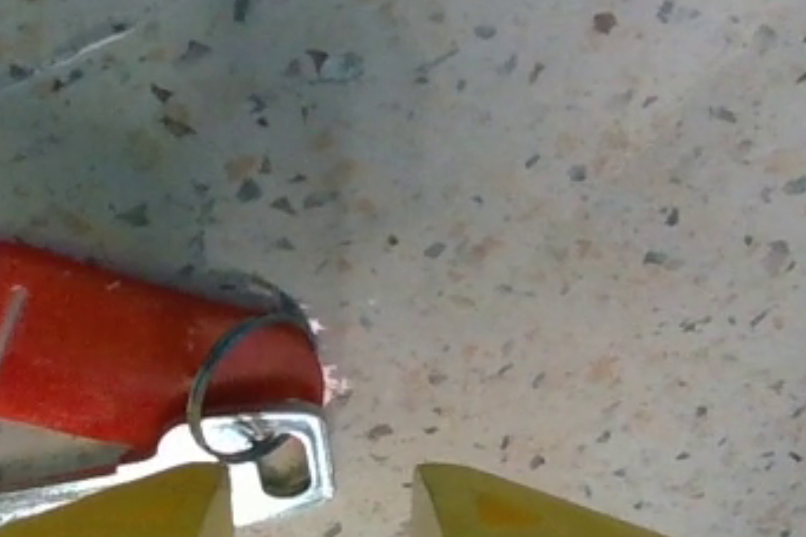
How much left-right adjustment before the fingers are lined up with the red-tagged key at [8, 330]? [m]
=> 0.033 meters to the left to line up with the red-tagged key at [8, 330].
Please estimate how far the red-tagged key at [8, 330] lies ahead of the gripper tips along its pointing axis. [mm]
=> Around 10 millimeters to go.
